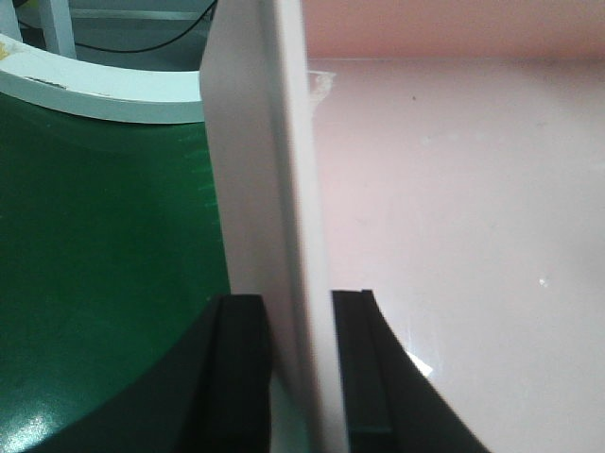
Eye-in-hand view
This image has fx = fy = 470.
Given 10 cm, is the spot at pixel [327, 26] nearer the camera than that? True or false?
false
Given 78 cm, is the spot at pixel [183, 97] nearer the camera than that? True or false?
true
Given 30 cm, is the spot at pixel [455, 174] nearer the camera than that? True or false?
true
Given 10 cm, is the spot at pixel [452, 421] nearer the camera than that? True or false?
true
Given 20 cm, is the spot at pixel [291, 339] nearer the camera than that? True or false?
true
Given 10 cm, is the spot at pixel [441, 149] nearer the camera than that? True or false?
false
